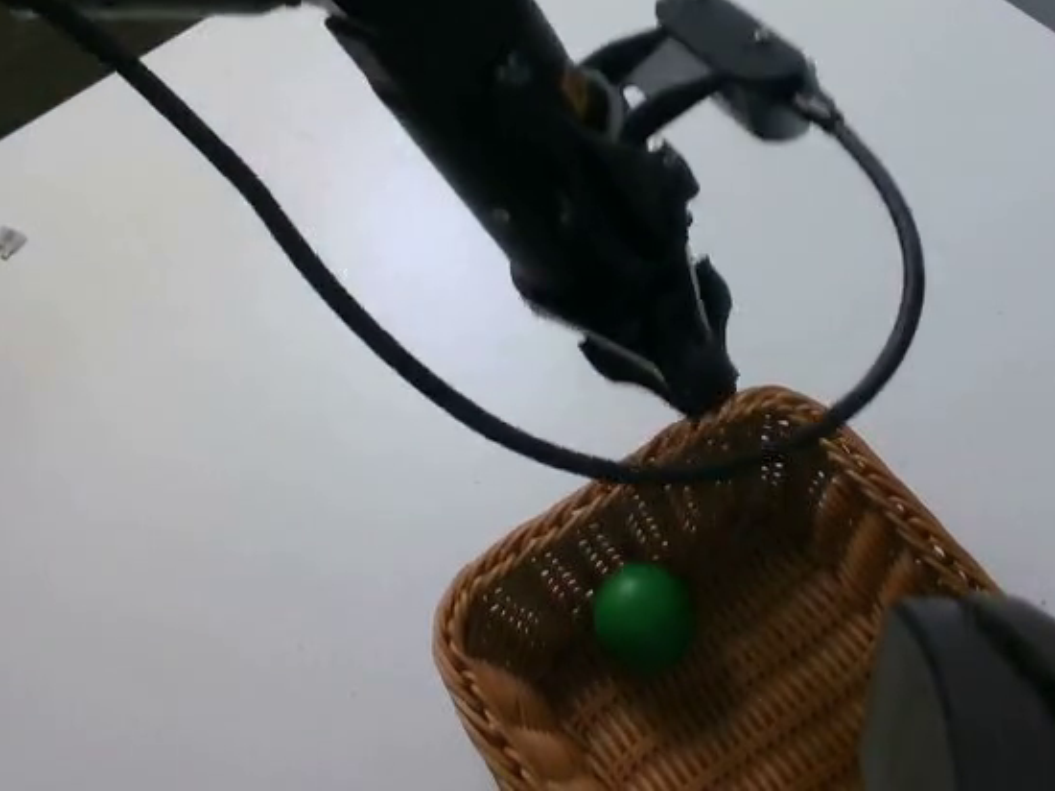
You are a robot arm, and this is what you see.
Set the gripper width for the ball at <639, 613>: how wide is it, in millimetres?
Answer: It measures about 44 millimetres.
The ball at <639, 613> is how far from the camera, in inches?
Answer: Close to 19.7 inches.
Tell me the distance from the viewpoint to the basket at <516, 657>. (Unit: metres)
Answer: It's 0.505 metres away.
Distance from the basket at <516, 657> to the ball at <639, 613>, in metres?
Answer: Close to 0.056 metres.
